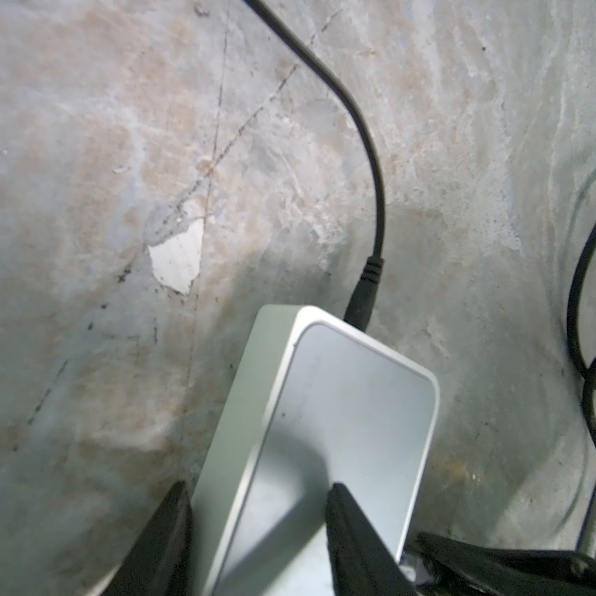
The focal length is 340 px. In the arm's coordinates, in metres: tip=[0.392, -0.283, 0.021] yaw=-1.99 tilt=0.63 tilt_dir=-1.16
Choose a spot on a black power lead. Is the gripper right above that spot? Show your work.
Black power lead: at (368, 280)
Spot straight below the gripper: (251, 499)
Offset right in the picture ≈ 0.048 m
Offset up in the picture ≈ 0.059 m
Picture right, in the arm's axes = (cos(yaw), sin(yaw)) = (cos(-1.99), sin(-1.99)) = (-0.407, -0.913)
Picture up, in the arm's axes = (-sin(yaw), cos(yaw)) = (0.913, -0.407)
Move = offset right * picture right + offset up * picture up = 0.048 * (-0.407, -0.913) + 0.059 * (0.913, -0.407) = (0.034, -0.068) m
Goal = tip + move = (0.392, -0.283) + (0.034, -0.068) = (0.426, -0.351) m
Distance to move = sqrt(0.034^2 + (-0.068)^2) = 0.076 m
Lined up (within 0.02 m)? 0.076 >= 0.02, so no
